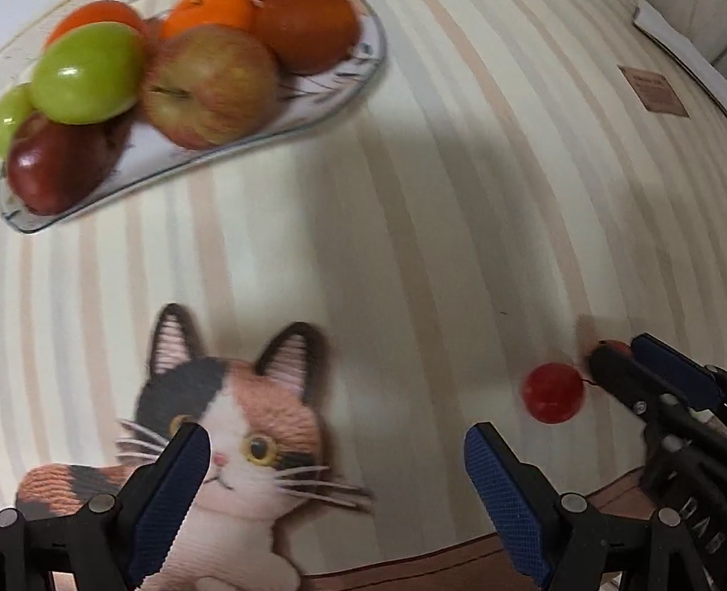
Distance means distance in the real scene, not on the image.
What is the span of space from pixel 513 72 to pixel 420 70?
0.067 m

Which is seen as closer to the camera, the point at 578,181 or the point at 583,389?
the point at 583,389

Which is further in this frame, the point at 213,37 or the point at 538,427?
the point at 538,427

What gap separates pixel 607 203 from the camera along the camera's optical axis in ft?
0.610

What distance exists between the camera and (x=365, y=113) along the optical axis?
193 mm

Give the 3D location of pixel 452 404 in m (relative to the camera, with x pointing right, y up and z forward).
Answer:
(0.042, -0.050, 0.164)

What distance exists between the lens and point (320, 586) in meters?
0.144

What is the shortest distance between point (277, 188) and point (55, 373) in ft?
0.569

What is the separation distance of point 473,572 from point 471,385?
0.101 metres

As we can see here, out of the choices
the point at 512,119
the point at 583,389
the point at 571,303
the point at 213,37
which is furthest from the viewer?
the point at 512,119

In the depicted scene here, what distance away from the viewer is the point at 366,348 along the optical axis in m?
0.169

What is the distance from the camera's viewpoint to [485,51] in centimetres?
20.7

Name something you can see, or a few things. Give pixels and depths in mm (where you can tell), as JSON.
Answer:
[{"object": "green apple", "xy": [87, 72], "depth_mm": 109}, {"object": "red-yellow apple", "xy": [207, 84], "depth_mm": 125}, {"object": "dark red apple", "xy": [56, 166], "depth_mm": 134}, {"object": "glass fruit dish", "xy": [332, 92]}]

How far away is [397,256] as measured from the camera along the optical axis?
0.581 ft

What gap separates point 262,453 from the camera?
158mm

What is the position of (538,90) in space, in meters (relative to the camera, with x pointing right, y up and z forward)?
(0.118, 0.137, 0.201)

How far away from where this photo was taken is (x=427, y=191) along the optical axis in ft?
0.604

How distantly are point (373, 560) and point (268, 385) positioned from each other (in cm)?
10.2
